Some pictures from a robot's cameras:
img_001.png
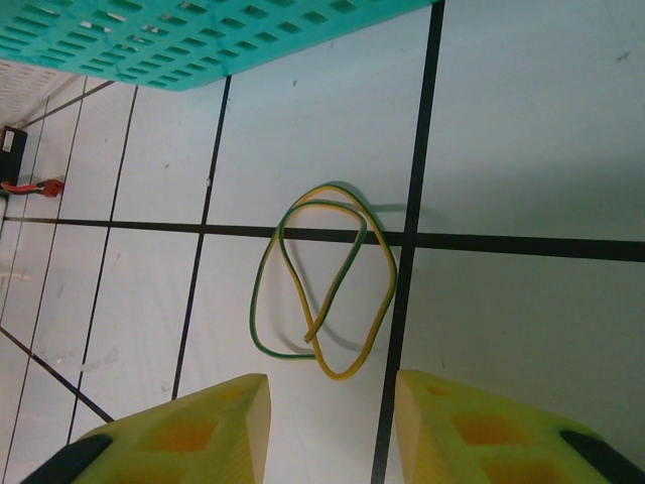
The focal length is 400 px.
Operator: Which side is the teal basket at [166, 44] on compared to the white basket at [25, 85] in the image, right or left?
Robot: right
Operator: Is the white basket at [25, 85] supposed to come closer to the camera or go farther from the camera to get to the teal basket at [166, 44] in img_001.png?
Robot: closer
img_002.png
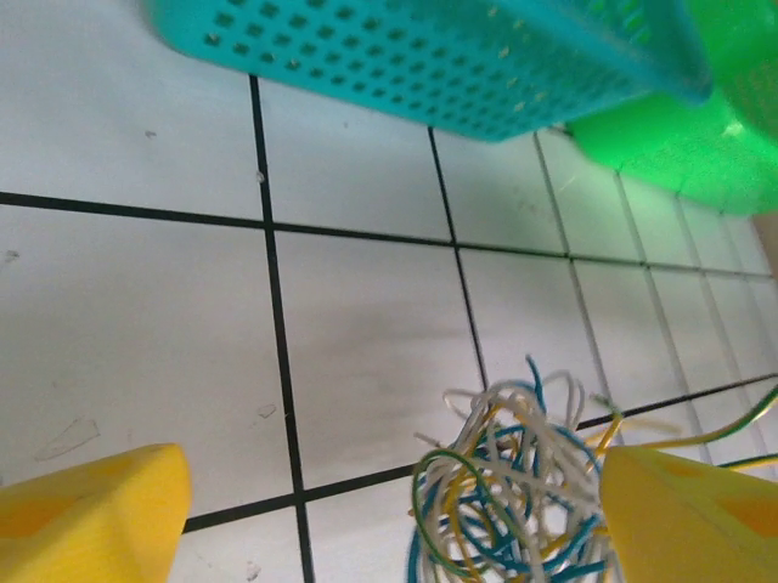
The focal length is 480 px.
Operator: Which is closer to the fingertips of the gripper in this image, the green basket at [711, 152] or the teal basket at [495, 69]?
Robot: teal basket
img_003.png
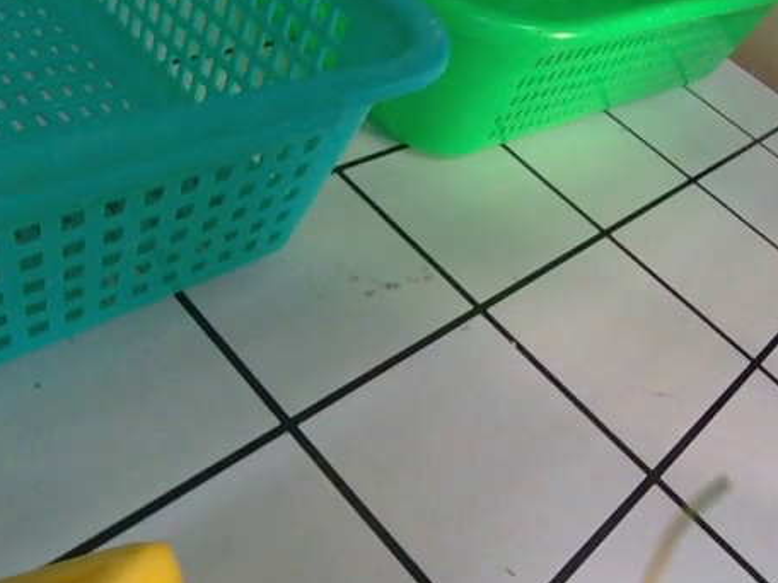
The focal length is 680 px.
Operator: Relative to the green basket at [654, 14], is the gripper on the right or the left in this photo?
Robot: left
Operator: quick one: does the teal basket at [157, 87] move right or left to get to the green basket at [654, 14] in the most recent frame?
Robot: right
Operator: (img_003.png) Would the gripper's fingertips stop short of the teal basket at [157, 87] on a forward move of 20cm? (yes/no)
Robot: Yes.
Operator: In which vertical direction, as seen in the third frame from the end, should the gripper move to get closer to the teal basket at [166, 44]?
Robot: up
